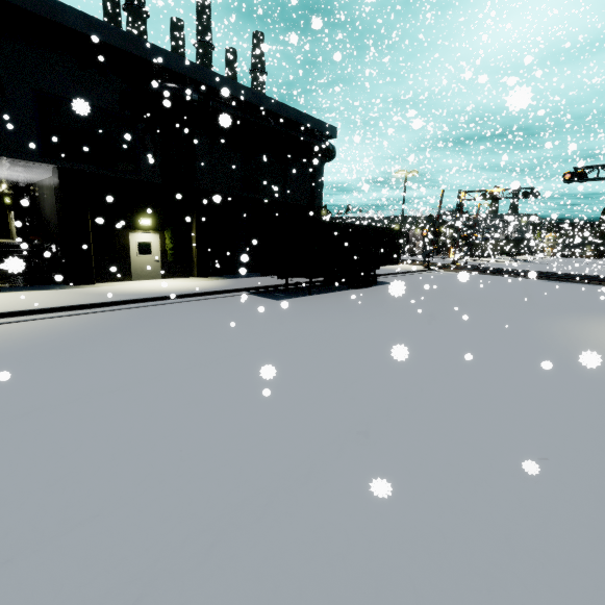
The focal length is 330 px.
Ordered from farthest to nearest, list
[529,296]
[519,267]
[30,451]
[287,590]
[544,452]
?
[519,267], [529,296], [544,452], [30,451], [287,590]

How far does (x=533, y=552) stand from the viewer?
293cm

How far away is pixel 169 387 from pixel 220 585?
12.6ft

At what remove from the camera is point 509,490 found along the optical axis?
3.68 metres

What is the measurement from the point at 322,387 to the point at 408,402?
153 cm

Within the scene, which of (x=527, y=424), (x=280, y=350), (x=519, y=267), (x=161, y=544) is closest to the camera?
(x=161, y=544)

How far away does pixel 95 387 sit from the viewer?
5.85 metres

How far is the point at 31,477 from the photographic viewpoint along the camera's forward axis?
3.67 meters

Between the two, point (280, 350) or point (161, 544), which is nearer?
point (161, 544)

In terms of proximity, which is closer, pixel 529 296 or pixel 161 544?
pixel 161 544

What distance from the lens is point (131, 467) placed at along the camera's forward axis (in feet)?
12.7

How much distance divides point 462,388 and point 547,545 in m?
3.44

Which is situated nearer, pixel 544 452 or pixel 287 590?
pixel 287 590

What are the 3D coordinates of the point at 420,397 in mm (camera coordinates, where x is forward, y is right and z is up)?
(5891, 2102, -1696)

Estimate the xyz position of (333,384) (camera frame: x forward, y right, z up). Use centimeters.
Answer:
(628, 60, -156)

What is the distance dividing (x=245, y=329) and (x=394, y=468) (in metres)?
6.60

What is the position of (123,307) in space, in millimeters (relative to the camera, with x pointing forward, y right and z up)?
(11843, -6307, -198)

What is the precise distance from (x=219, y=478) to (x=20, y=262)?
292cm

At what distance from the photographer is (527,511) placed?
11.2 feet

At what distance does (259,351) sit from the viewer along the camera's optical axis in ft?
26.2

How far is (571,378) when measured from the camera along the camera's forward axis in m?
6.99

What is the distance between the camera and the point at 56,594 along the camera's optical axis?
2497 mm

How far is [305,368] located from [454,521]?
13.6ft
